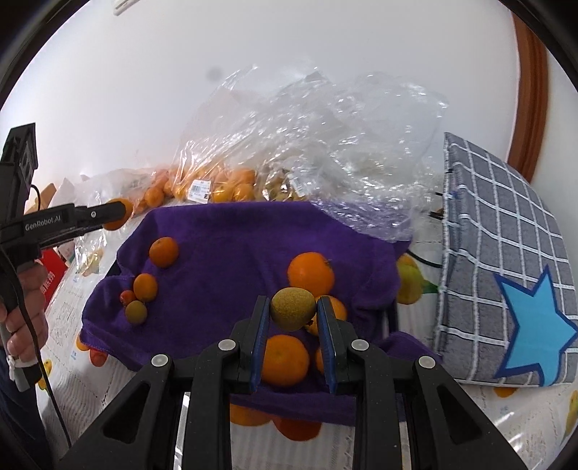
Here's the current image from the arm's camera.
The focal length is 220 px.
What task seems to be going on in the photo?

Pieces of fruit are being picked up and sorted on or around a purple cloth.

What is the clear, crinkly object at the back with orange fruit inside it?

A plastic bag

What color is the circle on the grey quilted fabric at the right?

There is no circle to be seen on the grey quilted fabric; the shape on it is a blue star.

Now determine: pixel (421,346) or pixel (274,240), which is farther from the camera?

pixel (274,240)

